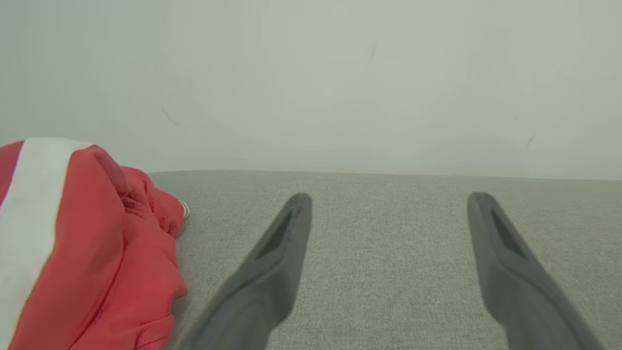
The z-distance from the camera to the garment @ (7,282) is 225 millimetres.
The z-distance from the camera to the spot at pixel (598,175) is 584 millimetres.
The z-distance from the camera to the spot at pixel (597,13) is 497 millimetres.
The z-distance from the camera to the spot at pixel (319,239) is 334 millimetres.
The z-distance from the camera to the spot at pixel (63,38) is 632 millimetres.
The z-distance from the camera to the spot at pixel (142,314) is 236 millimetres.
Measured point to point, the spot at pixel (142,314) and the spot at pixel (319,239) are 145 millimetres apart.
